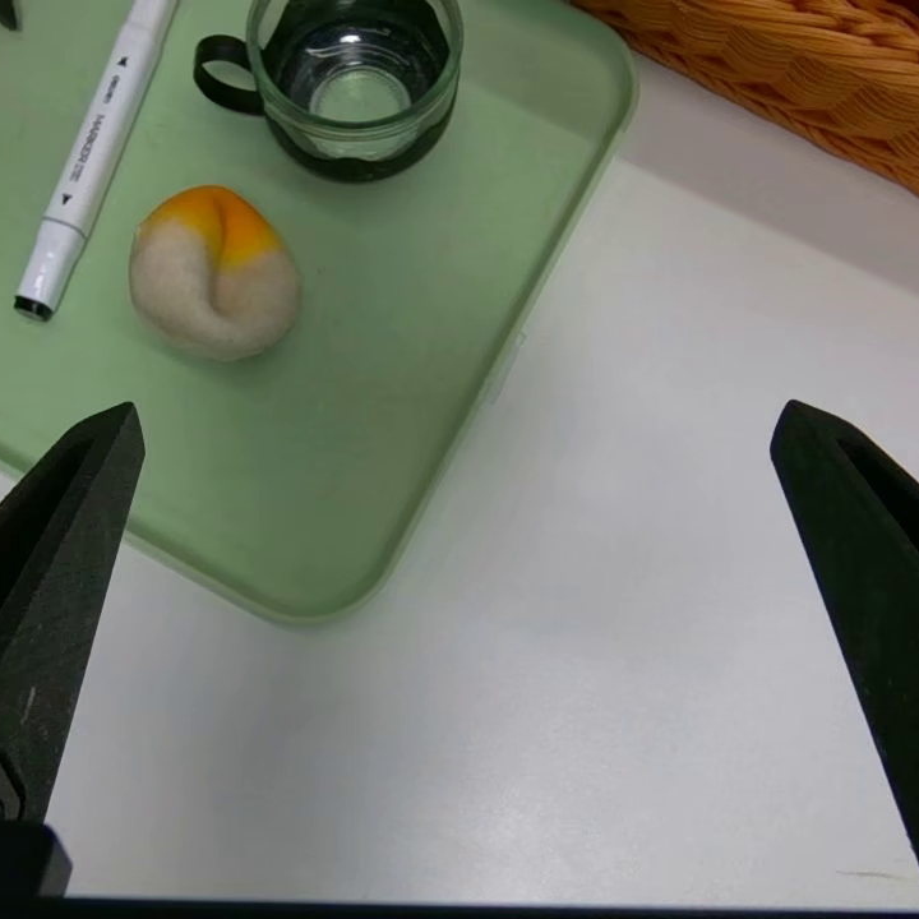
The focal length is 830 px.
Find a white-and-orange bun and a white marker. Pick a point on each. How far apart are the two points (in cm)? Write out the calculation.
White-and-orange bun: pixel (215, 282), depth ≈ 28.7 cm
White marker: pixel (73, 208), depth ≈ 31.7 cm
Offset in the image plane ≈ 7.0 cm
Depth offset = 31.7 - 28.7 = 3.0 cm
Distance = √(offset in the image plane² + depth offset²) = √(7.0² + 3.0²) = 7.6 cm
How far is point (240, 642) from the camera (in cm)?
30.4
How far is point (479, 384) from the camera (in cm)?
31.9
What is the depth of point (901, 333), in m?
0.322
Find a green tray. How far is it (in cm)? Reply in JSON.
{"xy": [300, 438], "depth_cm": 31.6}
